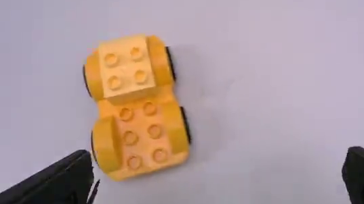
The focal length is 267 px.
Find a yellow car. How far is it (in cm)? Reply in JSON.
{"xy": [139, 105], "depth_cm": 17.8}
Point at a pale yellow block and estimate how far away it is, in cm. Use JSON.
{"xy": [127, 65], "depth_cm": 17.2}
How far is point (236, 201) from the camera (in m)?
0.180
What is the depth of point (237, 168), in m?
0.188
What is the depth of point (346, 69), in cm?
22.6
